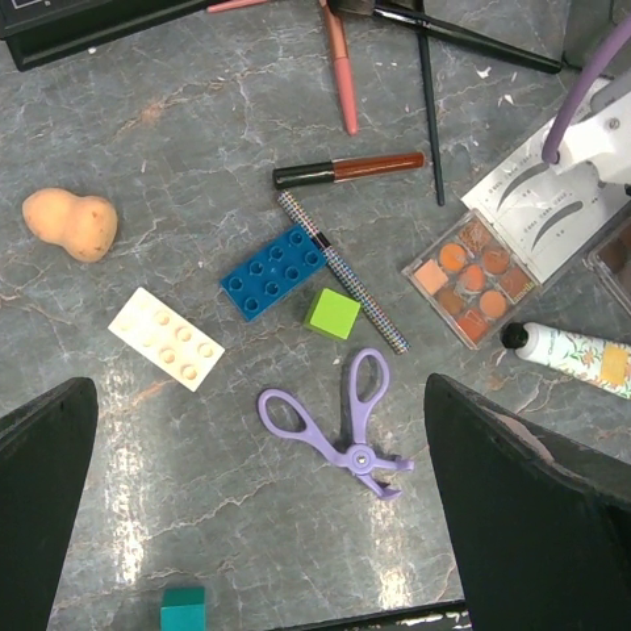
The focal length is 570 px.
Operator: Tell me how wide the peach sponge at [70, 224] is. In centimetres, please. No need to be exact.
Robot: 3 cm.
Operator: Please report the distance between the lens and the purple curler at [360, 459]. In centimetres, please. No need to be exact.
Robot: 34 cm.
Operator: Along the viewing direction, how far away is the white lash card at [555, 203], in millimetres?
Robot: 390 mm.
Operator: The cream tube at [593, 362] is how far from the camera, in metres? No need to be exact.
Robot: 0.37 m.
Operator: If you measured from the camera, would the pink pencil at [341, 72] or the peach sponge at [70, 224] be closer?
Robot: The peach sponge.
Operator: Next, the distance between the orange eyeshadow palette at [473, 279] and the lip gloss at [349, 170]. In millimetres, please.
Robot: 109 mm.
